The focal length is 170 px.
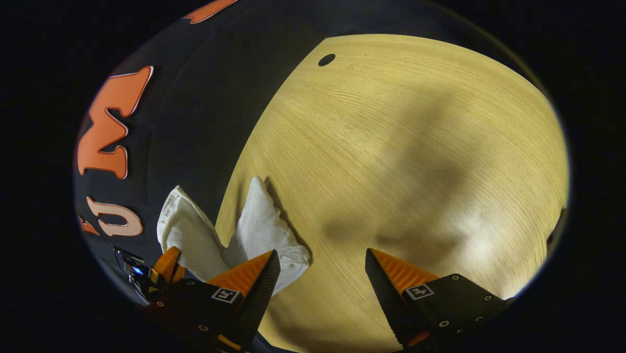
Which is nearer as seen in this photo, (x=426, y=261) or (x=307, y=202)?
(x=426, y=261)

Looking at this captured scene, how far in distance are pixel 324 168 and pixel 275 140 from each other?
202mm

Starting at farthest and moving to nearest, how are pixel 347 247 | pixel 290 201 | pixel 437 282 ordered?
pixel 290 201, pixel 347 247, pixel 437 282

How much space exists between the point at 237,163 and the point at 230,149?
0.08 meters

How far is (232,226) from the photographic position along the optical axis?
51.6 cm

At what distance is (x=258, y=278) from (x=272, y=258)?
39mm

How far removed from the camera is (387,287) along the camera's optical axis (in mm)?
78

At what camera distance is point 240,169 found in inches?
21.78

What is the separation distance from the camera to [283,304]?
26.4 centimetres

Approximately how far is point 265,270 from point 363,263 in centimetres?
14.5

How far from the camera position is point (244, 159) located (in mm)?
551

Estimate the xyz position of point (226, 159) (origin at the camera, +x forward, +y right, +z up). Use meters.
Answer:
(0.555, -0.319, 0.073)

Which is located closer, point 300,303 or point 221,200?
point 300,303

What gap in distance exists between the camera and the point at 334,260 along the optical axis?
22.3cm

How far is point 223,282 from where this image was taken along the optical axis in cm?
7.8

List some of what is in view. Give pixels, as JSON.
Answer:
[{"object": "table", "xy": [401, 146]}, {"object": "trousers", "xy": [259, 230]}]

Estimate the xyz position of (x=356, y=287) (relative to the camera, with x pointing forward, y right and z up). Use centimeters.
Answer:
(18.4, 6.1, -18.1)

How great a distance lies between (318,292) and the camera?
0.713 ft
